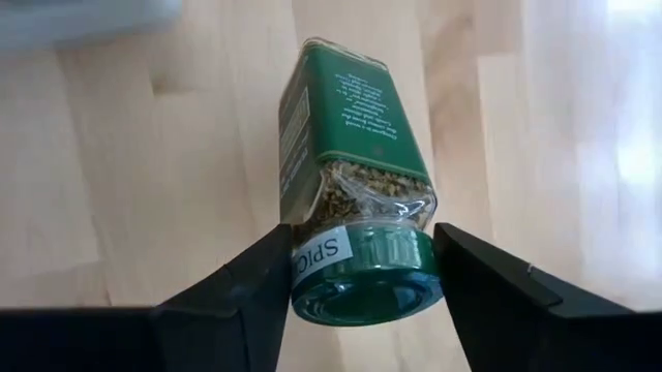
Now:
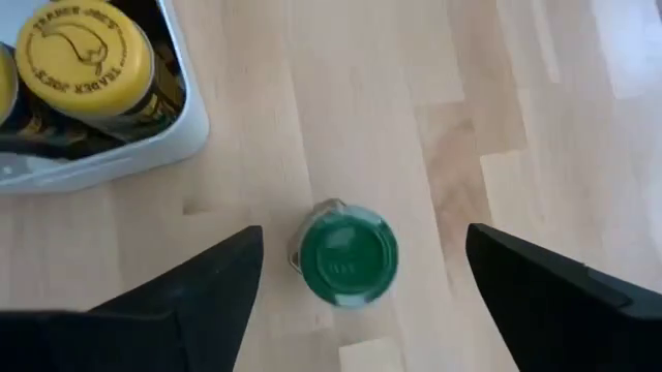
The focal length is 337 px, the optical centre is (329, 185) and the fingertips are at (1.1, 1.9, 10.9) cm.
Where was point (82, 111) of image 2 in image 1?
out of view
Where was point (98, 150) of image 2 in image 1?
out of view
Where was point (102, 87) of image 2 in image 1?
out of view
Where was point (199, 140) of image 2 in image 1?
[169, 3]
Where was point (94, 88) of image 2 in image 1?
out of view
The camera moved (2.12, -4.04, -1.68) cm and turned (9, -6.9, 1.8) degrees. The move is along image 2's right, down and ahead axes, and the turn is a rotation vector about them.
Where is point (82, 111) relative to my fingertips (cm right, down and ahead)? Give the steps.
Same point in image 1: out of view, so can't triangulate
Depth by eye ≈ 13.7 cm
Right of the camera ≈ -10.2 cm
Down from the camera ≈ -3.0 cm
Offset = (right, down, depth) - fingertips = (-10.2, -3.0, 13.7) - (1.1, 1.9, 10.9) = (-11.3, -4.9, 2.8) cm
Is that point where the fingertips would close? no
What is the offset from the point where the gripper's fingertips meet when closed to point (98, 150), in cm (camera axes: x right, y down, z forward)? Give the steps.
Same point in image 1: out of view, so can't triangulate
Depth by eye ≈ 20.8 cm
Right of the camera = (x - centre x) · depth / focal length = (98 - 329) · 20.8 / 337 = -14.3 cm
Down from the camera = (y - centre y) · depth / focal length = (150 - 185) · 20.8 / 337 = -2.2 cm
Offset = (right, down, depth) - fingertips = (-14.3, -2.2, 20.8) - (1.1, 1.9, 10.9) = (-15.4, -4.1, 9.9) cm
Is that point where the fingertips would close? no
